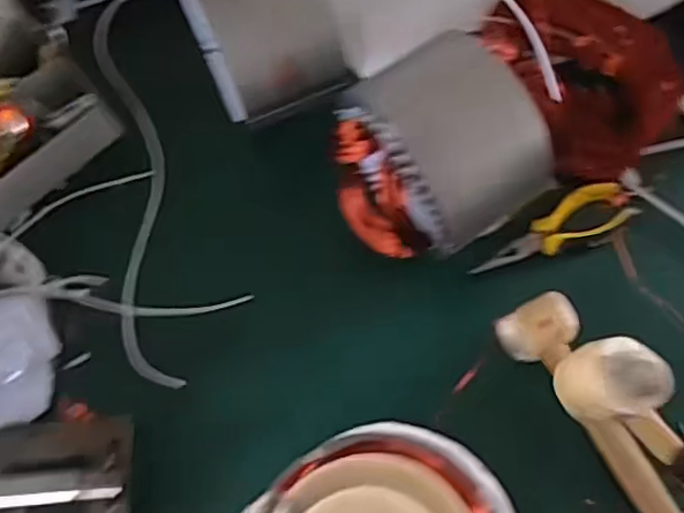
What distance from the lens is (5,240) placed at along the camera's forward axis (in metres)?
0.652

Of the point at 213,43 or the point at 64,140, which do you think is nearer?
the point at 213,43

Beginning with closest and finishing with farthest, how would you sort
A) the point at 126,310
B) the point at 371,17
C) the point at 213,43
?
1. the point at 213,43
2. the point at 126,310
3. the point at 371,17

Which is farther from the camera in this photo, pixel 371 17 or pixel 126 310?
pixel 371 17

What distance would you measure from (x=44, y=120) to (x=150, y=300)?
0.183 meters

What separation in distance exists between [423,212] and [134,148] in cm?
33.4

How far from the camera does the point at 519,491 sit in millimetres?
593

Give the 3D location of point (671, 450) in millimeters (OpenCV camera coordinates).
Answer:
(186, 109, 383)

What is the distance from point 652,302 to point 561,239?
0.310ft

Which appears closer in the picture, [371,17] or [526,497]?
[526,497]

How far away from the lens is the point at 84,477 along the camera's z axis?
555 mm

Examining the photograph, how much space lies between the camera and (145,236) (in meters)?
0.669

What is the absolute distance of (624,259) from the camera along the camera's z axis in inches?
23.56

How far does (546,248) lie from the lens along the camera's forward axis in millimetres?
608

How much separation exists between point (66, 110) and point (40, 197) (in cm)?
9.7

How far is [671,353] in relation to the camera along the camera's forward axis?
58.0 cm

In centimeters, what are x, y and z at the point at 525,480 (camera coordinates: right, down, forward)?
(15.8, 19.3, 59.4)

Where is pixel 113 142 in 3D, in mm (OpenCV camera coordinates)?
(-220, -111, 687)

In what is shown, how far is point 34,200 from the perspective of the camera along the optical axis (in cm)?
67.4

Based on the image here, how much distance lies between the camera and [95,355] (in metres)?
0.620

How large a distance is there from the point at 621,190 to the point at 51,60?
1.706 feet

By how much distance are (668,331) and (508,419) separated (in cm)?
15.7

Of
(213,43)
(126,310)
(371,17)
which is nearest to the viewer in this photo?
(213,43)
